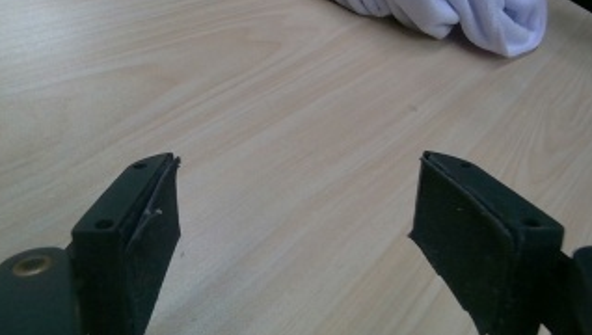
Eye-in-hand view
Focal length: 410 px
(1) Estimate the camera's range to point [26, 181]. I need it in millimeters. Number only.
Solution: 150
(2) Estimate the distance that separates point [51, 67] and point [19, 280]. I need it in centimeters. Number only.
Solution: 16.4
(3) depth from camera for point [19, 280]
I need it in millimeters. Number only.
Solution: 59
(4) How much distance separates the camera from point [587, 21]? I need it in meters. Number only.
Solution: 0.491
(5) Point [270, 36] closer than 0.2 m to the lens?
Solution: No
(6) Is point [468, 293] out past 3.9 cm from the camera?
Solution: Yes
